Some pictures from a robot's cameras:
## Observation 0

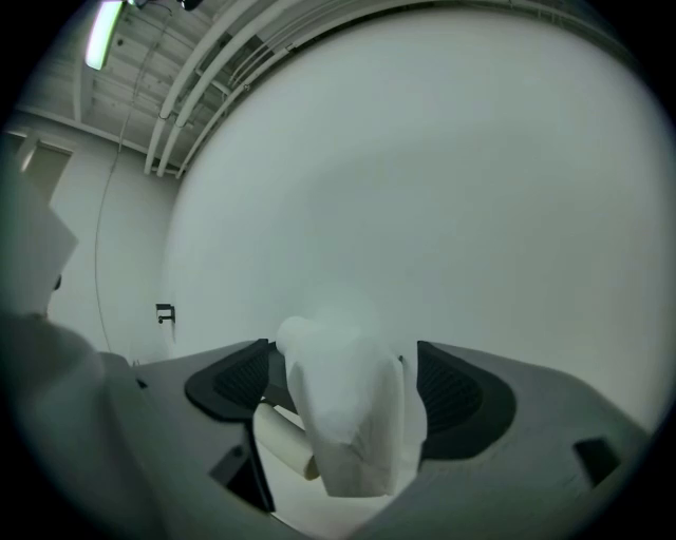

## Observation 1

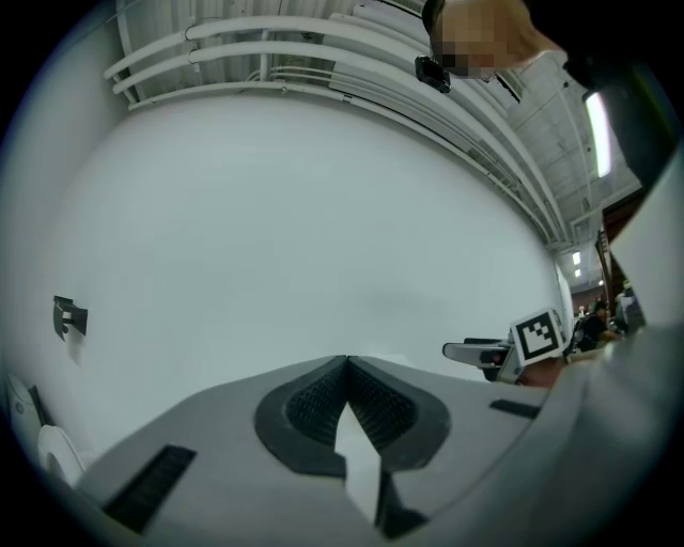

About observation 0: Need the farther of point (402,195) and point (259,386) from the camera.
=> point (402,195)
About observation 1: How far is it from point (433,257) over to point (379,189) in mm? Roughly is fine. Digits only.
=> 347
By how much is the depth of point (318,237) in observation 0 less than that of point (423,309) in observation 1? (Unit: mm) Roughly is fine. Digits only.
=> 293
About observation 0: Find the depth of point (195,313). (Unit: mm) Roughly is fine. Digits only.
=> 420
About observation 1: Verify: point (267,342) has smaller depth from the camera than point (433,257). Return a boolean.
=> true
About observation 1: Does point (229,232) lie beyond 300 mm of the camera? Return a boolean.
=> true
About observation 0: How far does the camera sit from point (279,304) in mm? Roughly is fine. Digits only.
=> 227
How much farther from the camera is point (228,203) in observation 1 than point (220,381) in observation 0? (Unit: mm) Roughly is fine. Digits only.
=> 378
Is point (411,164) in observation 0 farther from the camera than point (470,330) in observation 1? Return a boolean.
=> false
